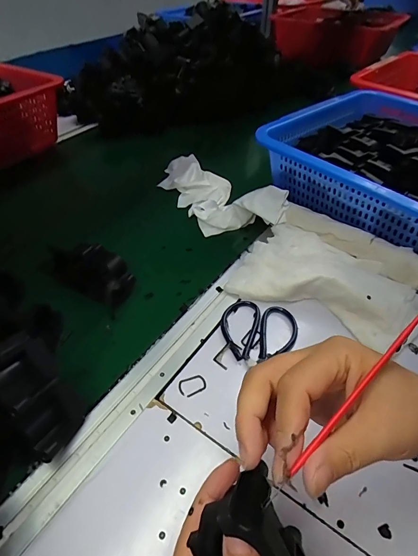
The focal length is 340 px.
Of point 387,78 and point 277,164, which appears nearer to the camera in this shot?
point 277,164

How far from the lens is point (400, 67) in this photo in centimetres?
73.0

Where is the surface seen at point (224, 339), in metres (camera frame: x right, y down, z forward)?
(0.017, 0.067, 0.369)

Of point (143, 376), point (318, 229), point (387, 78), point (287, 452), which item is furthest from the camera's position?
point (387, 78)

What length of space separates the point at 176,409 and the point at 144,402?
0.104ft

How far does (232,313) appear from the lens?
0.394m

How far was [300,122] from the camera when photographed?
1.685 feet

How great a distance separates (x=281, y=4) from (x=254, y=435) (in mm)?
1633

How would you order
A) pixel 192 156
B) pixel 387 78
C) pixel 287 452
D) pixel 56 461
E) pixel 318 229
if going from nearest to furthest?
pixel 287 452, pixel 56 461, pixel 318 229, pixel 192 156, pixel 387 78

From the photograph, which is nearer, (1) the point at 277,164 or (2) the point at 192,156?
(1) the point at 277,164

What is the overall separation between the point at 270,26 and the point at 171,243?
104.4cm

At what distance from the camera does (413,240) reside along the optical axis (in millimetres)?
382

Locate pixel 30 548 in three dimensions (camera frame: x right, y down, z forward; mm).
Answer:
(-131, 198, 250)

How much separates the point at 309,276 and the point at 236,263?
0.106 m

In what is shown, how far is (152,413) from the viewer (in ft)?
1.041

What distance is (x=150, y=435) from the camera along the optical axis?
0.303m

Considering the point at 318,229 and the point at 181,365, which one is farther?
the point at 318,229

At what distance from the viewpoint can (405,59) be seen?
0.738 m

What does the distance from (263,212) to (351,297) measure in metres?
0.170

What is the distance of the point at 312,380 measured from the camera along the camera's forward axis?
187 millimetres

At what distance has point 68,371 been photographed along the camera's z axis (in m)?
0.361

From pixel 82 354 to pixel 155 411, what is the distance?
11.2cm

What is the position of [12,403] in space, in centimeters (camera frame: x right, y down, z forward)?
(-15.0, 9.6, 26.0)
